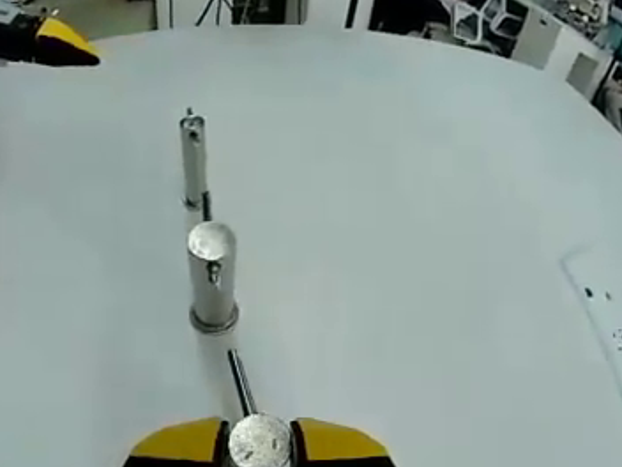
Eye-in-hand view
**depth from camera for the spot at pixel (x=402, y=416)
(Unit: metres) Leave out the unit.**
0.179

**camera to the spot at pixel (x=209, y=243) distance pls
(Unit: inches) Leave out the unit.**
5.7

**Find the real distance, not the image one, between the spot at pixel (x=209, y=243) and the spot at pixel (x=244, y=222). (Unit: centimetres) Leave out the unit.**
9.7

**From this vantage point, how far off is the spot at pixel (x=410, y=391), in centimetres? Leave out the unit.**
19.0

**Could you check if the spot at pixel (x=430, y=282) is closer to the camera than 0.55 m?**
Yes.

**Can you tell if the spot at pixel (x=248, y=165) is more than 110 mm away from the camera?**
Yes.

